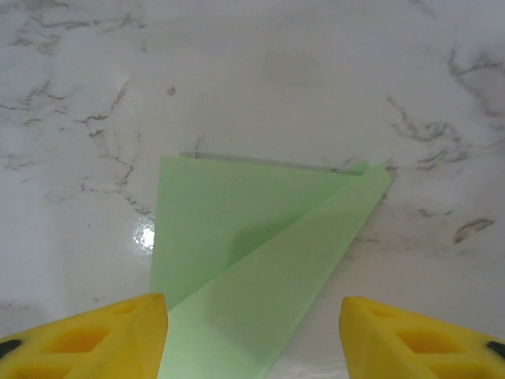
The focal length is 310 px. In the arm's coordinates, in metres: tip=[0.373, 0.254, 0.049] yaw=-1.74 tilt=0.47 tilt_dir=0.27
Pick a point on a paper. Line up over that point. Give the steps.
Paper: pixel (230, 328)
Spot straight below the gripper: (269, 286)
Offset right in the image ~ -0.015 m
Offset up in the image ~ -0.018 m
Image right, in the arm's axes = (cos(yaw), sin(yaw)) = (cos(-1.74), sin(-1.74)) = (-0.168, -0.986)
Image up, in the arm's axes = (-sin(yaw), cos(yaw)) = (0.986, -0.168)
Move = offset right * image right + offset up * image up = -0.015 * (-0.168, -0.986) + (-0.018) * (0.986, -0.168) = (-0.015, 0.018) m
New position = tip + move = (0.373, 0.254) + (-0.015, 0.018) = (0.358, 0.272) m
Length of the move = sqrt((-0.015)**2 + 0.018**2) = 0.023 m
Lined up before moving (within 0.02 m)? 0.023 >= 0.02, so no
